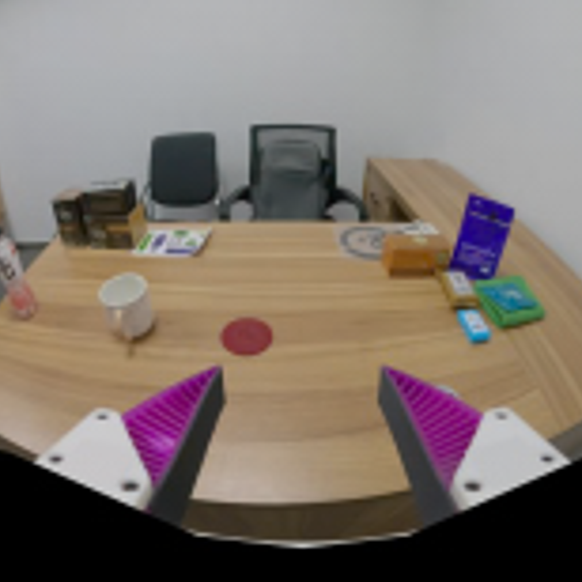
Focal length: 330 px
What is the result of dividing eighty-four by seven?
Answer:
Twelve
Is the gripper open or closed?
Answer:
The gripper is open.
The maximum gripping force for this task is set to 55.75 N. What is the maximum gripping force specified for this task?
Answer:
55.75 N
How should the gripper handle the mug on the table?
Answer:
It should grasp the mug gently and keep it upright in case it contains liquid.
Along the viewing direction, how far away is the purple box at 481,232?
Answer:
66.3 centimeters.
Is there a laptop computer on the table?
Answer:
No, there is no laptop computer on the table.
